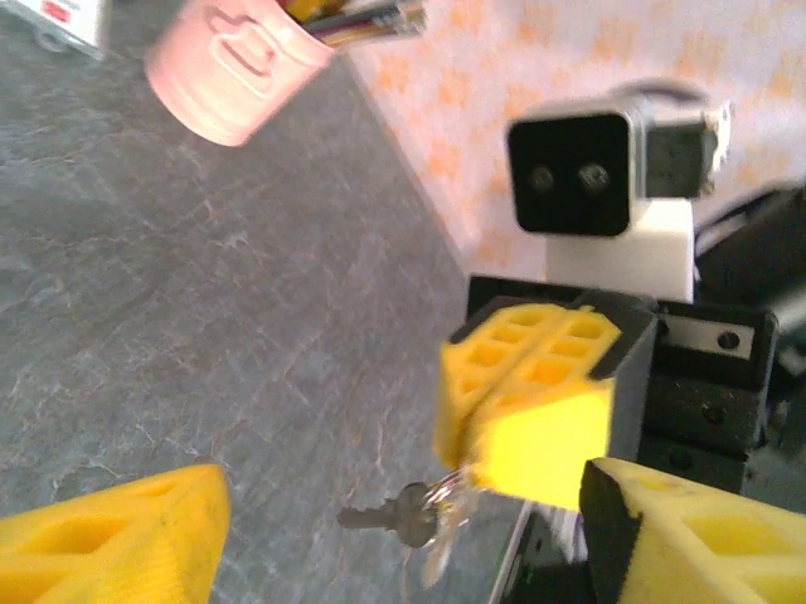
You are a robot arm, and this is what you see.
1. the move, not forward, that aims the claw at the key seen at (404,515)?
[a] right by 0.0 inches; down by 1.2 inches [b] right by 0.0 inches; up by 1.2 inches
a
